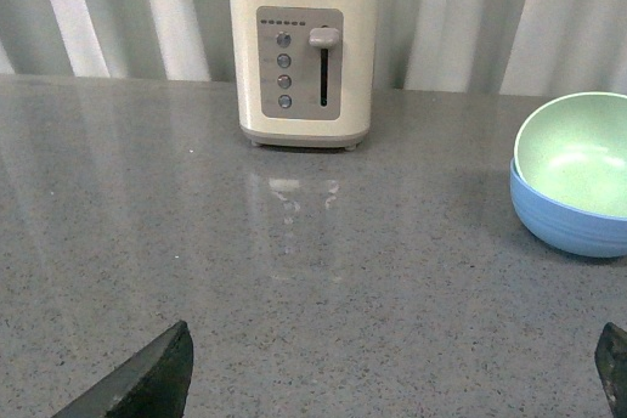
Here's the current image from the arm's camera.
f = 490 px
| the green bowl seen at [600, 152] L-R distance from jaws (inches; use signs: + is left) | -9 |
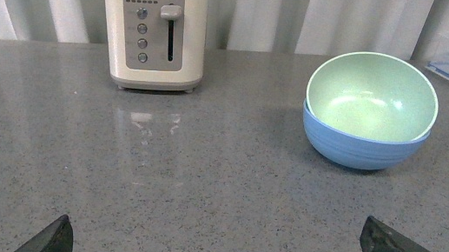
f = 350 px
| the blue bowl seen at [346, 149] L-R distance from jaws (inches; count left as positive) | -6 |
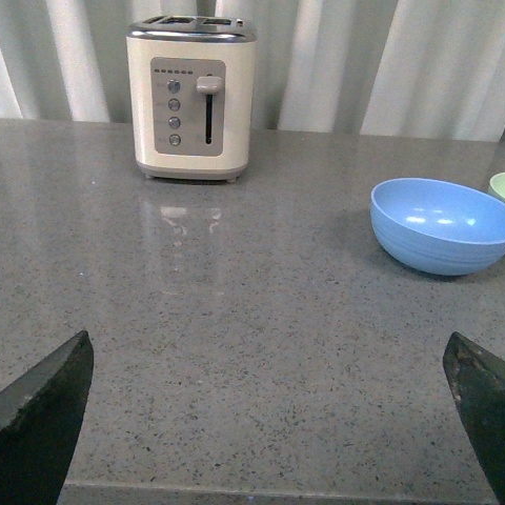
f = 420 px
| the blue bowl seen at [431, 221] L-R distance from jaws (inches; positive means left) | -8 |
